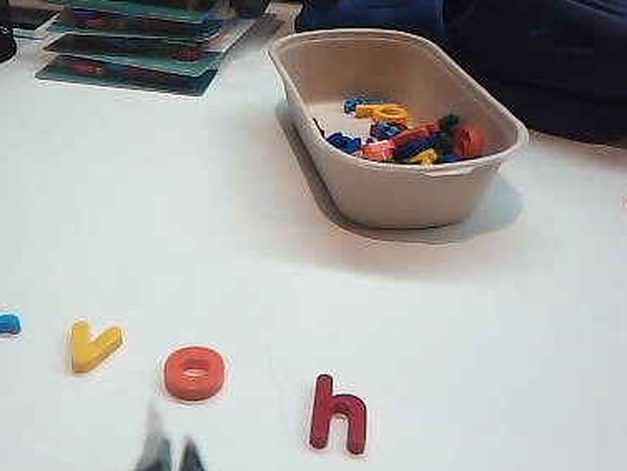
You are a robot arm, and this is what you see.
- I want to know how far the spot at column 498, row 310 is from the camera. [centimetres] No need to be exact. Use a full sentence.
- In camera coordinates, the spot at column 498, row 310 has a depth of 36 centimetres.
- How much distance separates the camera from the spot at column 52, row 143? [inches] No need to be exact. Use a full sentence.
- The distance from the camera to the spot at column 52, row 143 is 18 inches.
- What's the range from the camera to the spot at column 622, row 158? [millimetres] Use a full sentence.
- Relative to the camera, the spot at column 622, row 158 sits at a depth of 489 millimetres.
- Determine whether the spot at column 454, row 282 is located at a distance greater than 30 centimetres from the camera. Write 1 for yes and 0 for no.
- 1
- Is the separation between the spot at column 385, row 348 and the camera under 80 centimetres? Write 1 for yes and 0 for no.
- 1
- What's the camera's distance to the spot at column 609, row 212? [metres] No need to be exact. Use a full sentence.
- The depth of the spot at column 609, row 212 is 0.44 metres.
